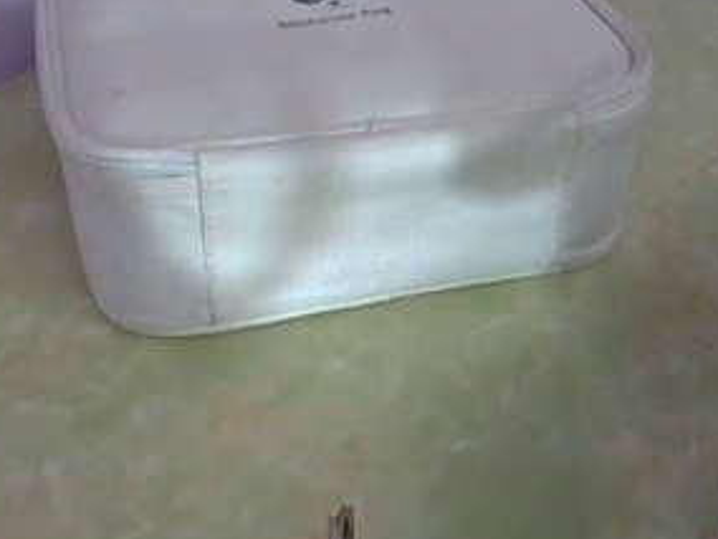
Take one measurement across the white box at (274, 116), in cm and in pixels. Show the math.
Actual size ≈ 24.0 cm
Edge pixels: (56, 138), (647, 80)
Size in the image = √((647 - 56)² + (138 - 80)²) = 594 px
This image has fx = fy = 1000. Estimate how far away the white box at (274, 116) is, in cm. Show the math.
Depth = focal length · actual size / size in the image = 1000 · 24.0 / 594 = 40.4 cm
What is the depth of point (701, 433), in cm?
38.5
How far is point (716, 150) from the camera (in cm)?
53.4
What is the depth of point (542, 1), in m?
0.460
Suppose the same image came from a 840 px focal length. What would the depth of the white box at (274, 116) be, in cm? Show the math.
Depth = focal length · actual size / size in the image = 840 · 24.0 / 594 = 33.9 cm
